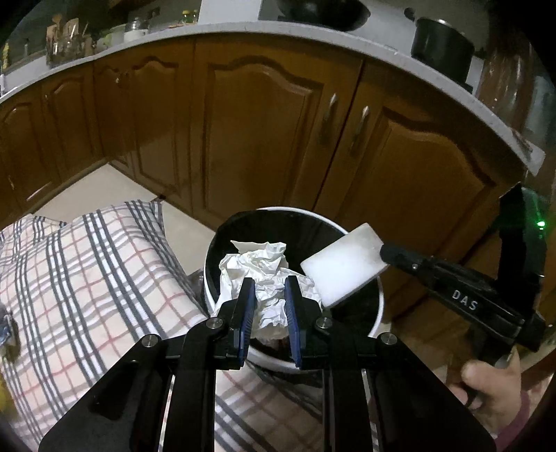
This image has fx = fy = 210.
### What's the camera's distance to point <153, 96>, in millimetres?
It's 590 millimetres away.

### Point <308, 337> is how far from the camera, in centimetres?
Close to 7.3 centimetres.

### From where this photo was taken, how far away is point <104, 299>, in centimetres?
About 17.2 centimetres from the camera.

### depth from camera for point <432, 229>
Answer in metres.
Maybe 0.418 metres.

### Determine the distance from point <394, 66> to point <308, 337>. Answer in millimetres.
Around 451 millimetres.

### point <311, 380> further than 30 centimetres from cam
no

